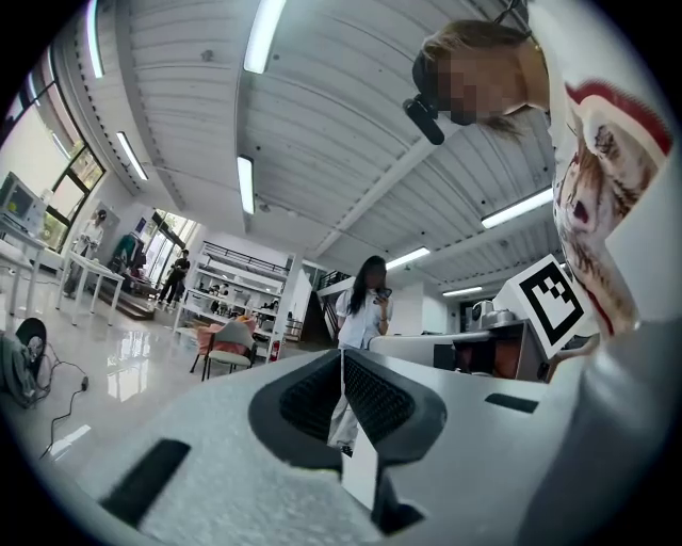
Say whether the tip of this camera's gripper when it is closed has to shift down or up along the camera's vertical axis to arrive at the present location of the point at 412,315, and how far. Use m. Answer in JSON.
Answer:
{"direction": "down", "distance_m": 1.235}

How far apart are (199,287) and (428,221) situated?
4.67 meters

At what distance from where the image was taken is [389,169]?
5.867ft

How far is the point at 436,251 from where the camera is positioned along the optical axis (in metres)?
3.23

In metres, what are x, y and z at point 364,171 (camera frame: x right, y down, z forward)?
(0.307, -1.338, 1.899)

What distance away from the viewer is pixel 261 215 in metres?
3.18

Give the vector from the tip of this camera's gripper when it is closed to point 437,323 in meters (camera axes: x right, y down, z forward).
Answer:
(3.005, 1.547, 4.400)

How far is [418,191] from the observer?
78.81 inches

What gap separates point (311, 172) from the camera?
2041 millimetres

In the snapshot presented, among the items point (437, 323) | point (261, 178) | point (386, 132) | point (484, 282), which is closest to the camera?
point (386, 132)

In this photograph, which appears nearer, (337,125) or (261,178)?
(337,125)

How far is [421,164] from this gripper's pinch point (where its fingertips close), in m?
2.25

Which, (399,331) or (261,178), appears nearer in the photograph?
(261,178)

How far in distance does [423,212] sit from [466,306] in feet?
15.78

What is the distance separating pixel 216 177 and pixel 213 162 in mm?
335

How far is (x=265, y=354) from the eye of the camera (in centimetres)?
295.9

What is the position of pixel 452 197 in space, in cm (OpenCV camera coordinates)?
(159.2, -108.1, 192.7)

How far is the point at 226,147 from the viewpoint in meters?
1.65

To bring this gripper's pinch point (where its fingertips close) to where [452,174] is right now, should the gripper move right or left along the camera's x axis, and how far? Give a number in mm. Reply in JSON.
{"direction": "right", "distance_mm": 1387}

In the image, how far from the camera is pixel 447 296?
494.9cm

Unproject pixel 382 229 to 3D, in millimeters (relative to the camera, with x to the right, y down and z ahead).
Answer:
(775, -826, 2978)

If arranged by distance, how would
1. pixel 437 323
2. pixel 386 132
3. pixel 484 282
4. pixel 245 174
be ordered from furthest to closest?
pixel 437 323 > pixel 484 282 > pixel 245 174 > pixel 386 132

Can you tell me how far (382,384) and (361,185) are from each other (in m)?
2.45

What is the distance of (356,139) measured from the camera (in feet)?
4.94

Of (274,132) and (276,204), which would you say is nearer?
(274,132)

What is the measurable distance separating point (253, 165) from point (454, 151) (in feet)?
7.80

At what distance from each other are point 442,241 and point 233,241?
29.029ft
